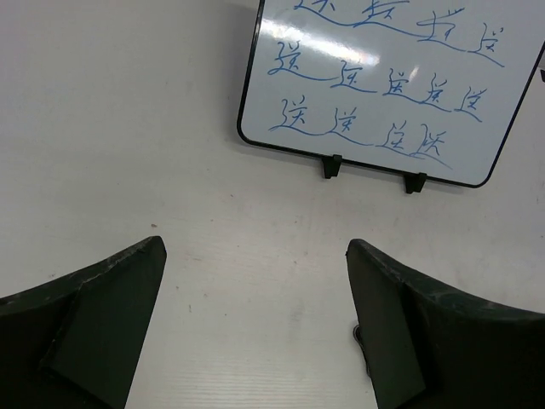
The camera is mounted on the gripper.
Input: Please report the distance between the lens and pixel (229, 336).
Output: About 400 mm.
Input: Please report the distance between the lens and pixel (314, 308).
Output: About 439 mm.
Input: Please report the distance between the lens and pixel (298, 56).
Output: About 419 mm.
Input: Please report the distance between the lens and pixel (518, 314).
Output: About 66 mm.
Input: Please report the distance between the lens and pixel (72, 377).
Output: About 81 mm.
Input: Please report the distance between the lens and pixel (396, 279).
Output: About 94 mm.
